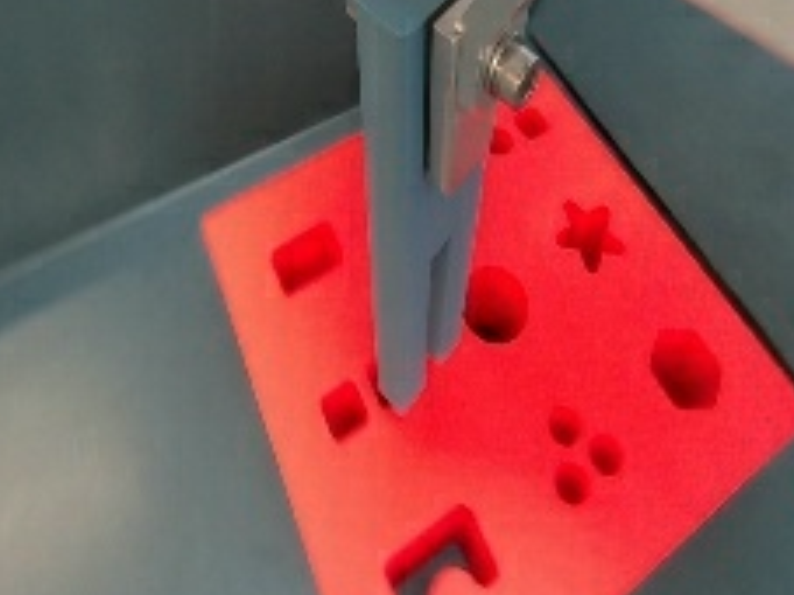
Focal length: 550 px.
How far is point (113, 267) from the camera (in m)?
0.35
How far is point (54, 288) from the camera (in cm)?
34.5
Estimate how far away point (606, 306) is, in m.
0.28
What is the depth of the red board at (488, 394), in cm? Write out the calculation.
True span ~ 23.5 cm
Edges: (280, 464), (735, 312)
Span in pixels = sqrt((735 - 280)**2 + (464 - 312)**2) = 480 px
Distance from the camera = focal length * true span / span in pixels = 550 * 23.5 / 480 = 26.9 cm
